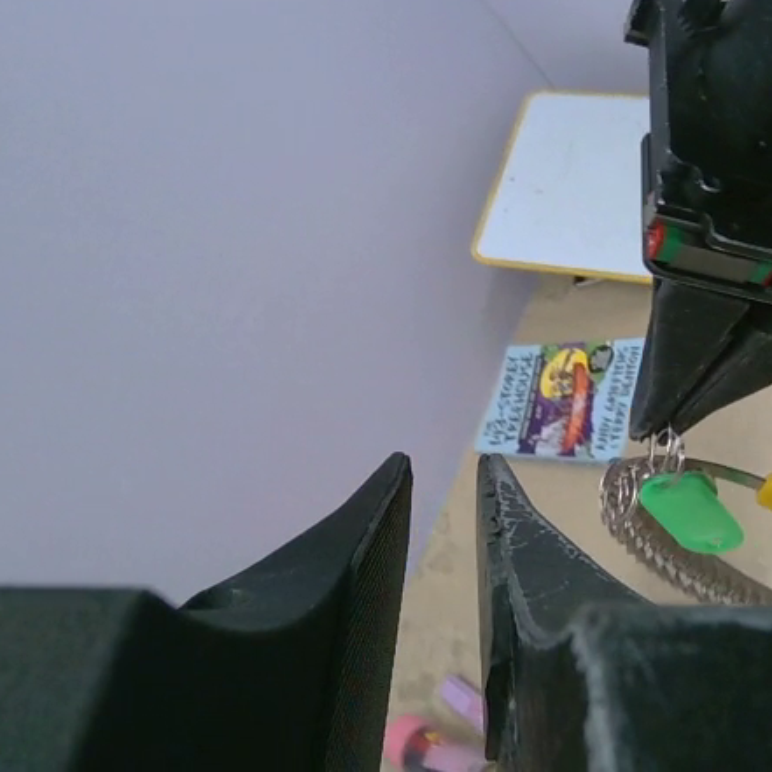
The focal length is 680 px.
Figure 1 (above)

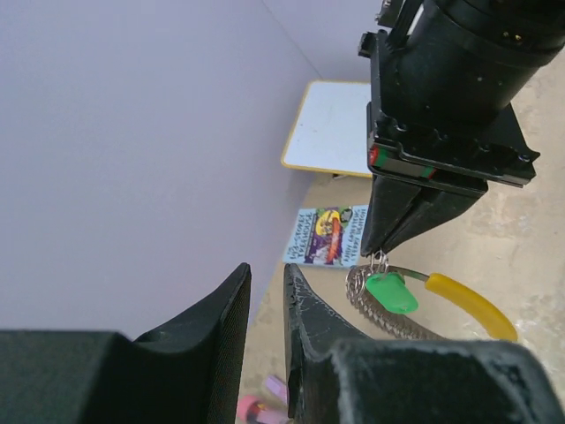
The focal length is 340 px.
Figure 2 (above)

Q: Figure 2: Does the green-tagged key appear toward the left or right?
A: Right.
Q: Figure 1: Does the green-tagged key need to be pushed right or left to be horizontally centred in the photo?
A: Left.
